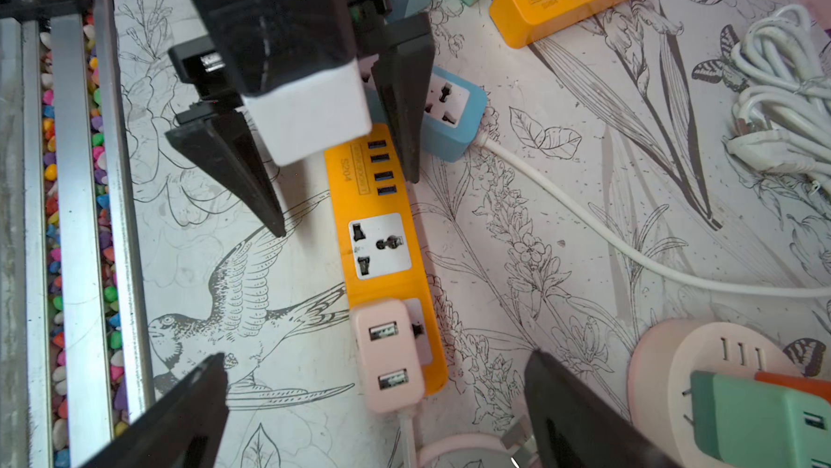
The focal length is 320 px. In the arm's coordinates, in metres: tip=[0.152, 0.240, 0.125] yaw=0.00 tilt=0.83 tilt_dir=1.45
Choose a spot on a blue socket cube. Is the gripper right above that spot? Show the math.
Blue socket cube: pixel (451, 113)
Going straight down, the gripper lands at: (360, 353)
Offset right in the picture ~ 0.063 m
Offset up in the picture ~ 0.147 m
Picture right, in the arm's axes = (cos(yaw), sin(yaw)) = (cos(0.00), sin(0.00)) = (1.000, 0.000)
Picture up, in the arm's axes = (-sin(yaw), cos(yaw)) = (0.000, 1.000)
Move = offset right * picture right + offset up * picture up = 0.063 * (1.000, 0.000) + 0.147 * (0.000, 1.000) = (0.063, 0.147) m
Target = tip + move = (0.152, 0.240) + (0.063, 0.147) = (0.215, 0.387) m
Distance to move = sqrt(0.063**2 + 0.147**2) = 0.160 m
Lined up (within 0.02 m)? 0.160 >= 0.02, so no
